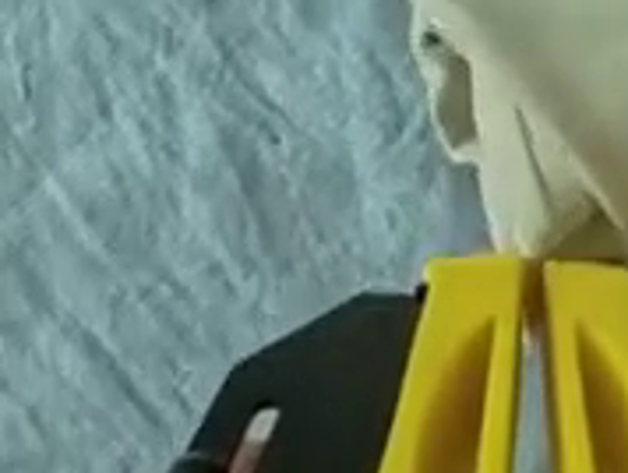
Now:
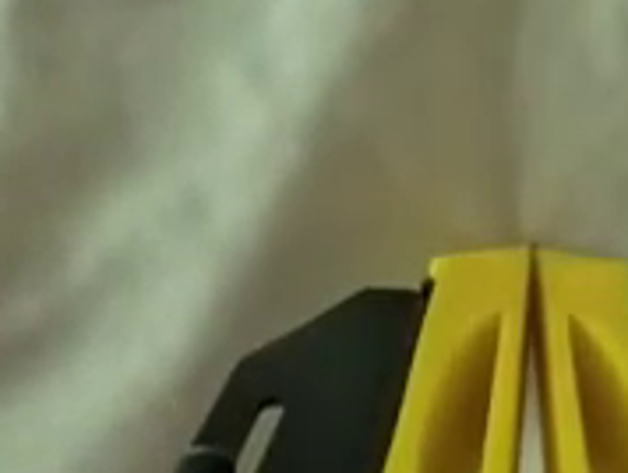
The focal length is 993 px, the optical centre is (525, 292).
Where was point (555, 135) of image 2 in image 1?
out of view
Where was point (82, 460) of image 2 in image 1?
out of view
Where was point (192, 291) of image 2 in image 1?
out of view
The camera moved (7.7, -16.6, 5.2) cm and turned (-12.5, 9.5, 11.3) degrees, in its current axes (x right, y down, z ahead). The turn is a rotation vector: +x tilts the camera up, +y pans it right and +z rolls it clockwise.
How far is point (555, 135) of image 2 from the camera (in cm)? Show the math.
Match in image 1: out of view, so can't triangulate
Depth ≈ 21.5 cm
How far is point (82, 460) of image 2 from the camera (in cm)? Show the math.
Match in image 1: out of view, so can't triangulate
Depth ≈ 19.2 cm
